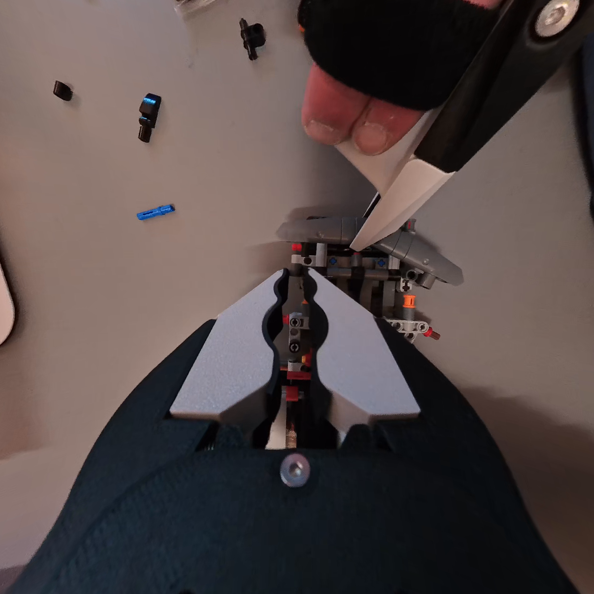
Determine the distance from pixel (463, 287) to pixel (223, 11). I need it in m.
0.257 metres
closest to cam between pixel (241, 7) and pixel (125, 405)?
Pixel (125, 405)
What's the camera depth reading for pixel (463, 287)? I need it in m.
0.186 metres
